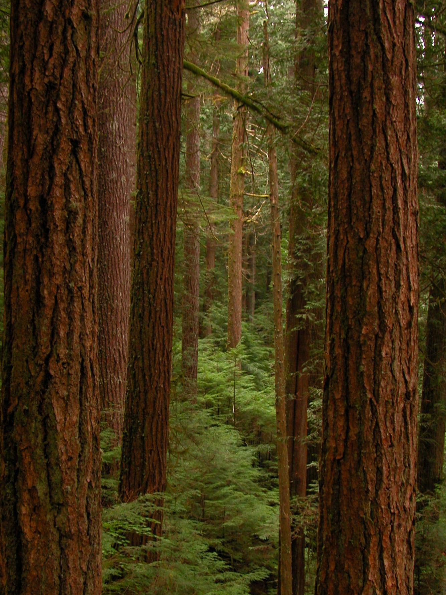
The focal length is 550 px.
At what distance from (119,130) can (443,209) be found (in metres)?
4.86

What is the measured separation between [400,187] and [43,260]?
6.76 ft

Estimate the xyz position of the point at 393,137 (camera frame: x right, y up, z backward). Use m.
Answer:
(1.00, 0.93, -3.29)

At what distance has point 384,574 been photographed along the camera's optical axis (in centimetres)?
299

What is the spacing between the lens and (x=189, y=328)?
14.4 m

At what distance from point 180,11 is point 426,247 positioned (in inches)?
151

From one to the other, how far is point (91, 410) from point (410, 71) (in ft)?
8.94

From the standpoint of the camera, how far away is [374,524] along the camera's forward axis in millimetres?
3020

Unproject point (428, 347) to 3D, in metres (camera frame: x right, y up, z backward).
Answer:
(3.11, -0.77, -8.29)

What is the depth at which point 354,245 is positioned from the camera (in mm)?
3243

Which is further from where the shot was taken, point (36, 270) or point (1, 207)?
point (1, 207)

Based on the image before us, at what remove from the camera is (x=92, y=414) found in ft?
9.37

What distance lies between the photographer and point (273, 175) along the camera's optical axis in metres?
7.56

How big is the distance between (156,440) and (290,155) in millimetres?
4073

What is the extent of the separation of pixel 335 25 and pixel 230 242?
1556cm

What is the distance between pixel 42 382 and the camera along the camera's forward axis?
2.74 m

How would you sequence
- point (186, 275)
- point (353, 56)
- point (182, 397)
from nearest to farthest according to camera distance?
point (353, 56) < point (182, 397) < point (186, 275)

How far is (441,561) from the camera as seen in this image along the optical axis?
686 centimetres

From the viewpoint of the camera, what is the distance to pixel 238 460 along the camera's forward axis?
36.9 feet

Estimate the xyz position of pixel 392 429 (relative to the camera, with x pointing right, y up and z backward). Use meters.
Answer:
(0.97, -0.76, -3.10)

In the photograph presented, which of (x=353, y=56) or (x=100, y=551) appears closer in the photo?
(x=100, y=551)

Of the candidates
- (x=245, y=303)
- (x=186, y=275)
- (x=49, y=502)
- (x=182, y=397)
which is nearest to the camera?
(x=49, y=502)

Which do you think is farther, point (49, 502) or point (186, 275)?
point (186, 275)
